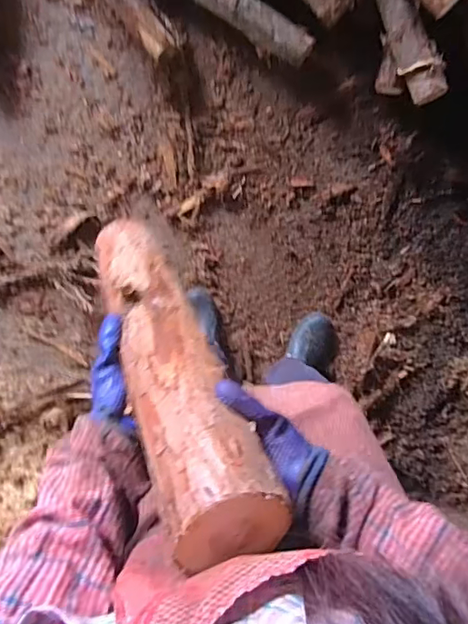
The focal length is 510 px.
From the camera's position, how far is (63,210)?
4.113 feet

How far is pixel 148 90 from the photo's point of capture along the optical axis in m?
1.18

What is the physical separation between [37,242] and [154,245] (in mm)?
646

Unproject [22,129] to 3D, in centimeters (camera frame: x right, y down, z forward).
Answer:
(-49.5, -43.1, 120.7)

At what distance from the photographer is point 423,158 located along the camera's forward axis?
47.46 inches

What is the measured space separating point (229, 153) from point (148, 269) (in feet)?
2.13

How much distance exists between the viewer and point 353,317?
1299 mm

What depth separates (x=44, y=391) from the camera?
4.529 feet

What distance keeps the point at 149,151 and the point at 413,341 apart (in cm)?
81.2

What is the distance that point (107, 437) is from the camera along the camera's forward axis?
50.4 cm

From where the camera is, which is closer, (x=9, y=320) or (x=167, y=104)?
(x=167, y=104)

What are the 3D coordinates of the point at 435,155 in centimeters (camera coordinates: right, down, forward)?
(48.8, -37.9, 120.3)

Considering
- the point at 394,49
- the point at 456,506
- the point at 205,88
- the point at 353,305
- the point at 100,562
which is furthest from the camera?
the point at 456,506

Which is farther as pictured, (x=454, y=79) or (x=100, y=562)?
(x=454, y=79)

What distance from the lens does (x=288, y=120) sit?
1192mm

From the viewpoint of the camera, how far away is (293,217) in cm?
125.0

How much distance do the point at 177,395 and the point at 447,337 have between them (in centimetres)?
103.9

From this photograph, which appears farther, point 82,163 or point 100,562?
point 82,163

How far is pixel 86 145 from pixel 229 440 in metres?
0.99

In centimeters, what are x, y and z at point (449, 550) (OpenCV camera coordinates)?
(16.8, 18.4, 40.4)

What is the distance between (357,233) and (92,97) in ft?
2.32

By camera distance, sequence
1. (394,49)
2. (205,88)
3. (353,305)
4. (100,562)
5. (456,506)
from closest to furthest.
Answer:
(100,562) < (394,49) < (205,88) < (353,305) < (456,506)

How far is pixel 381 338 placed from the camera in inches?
51.23
